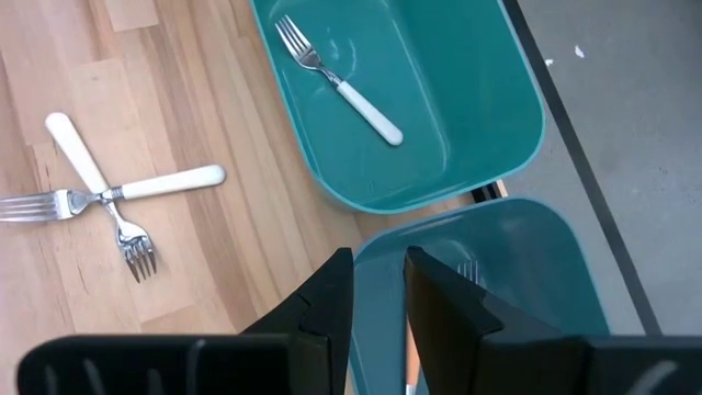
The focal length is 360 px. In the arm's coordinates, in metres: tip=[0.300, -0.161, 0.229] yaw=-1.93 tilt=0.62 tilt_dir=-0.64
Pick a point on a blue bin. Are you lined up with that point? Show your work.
Blue bin: at (506, 236)
Where the gripper would land if lowered straight down: (310, 276)
Gap right in the image: about 0.163 m
Gap up in the image: about 0.033 m
Image right, in the arm's axes = (cos(yaw), sin(yaw)) = (cos(-1.93), sin(-1.93)) = (-0.352, -0.936)
Image up, in the arm's axes = (-sin(yaw), cos(yaw)) = (0.936, -0.352)
Move = gap right * image right + gap up * image up = 0.163 * (-0.352, -0.936) + 0.033 * (0.936, -0.352) = (-0.026, -0.164) m
Target = tip + move = (0.300, -0.161) + (-0.026, -0.164) = (0.274, -0.325) m
Distance to move = sqrt((-0.026)^2 + (-0.164)^2) = 0.166 m
Lined up (within 0.02 m)? 0.166 >= 0.02, so no
